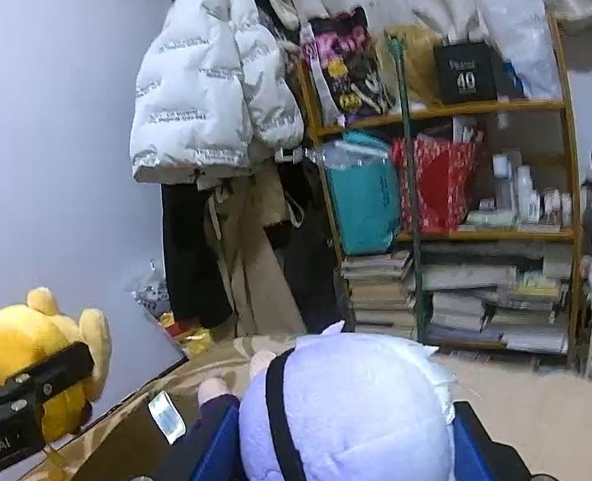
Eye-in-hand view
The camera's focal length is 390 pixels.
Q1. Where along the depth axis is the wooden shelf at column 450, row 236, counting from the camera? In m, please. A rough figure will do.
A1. The wooden shelf at column 450, row 236 lies at roughly 0.96 m from the camera.

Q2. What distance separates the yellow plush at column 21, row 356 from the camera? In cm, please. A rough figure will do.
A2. In this image, the depth of the yellow plush at column 21, row 356 is roughly 15 cm.

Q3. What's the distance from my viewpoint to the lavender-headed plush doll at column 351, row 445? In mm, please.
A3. The lavender-headed plush doll at column 351, row 445 has a depth from the camera of 84 mm.

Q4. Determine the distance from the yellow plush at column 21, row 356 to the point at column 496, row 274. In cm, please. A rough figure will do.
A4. Going straight from the yellow plush at column 21, row 356 to the point at column 496, row 274 covers 105 cm.

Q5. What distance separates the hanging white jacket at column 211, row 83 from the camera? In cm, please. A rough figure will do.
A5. The distance between the lens and the hanging white jacket at column 211, row 83 is 87 cm.

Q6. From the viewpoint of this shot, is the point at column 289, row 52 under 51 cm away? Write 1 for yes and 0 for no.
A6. 0

